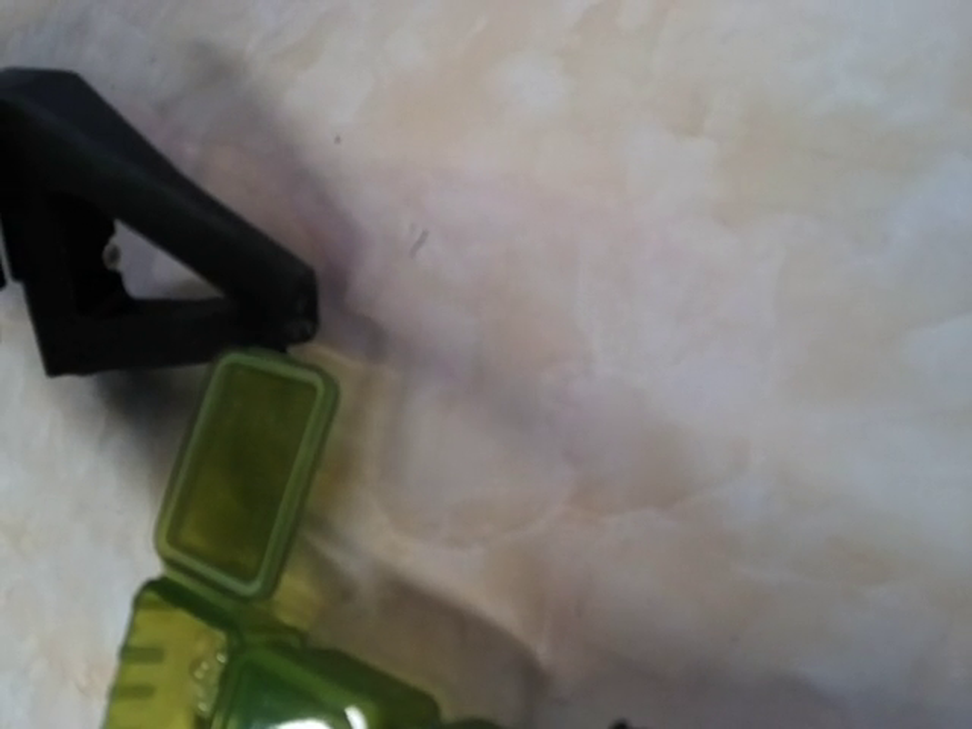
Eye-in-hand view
Would nudging the camera rightward bring the lid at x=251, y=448 closer to the middle of the view?
No.
The lid sits toward which compass direction, west or east, if this photo was taken with the camera level and looking north?
West.
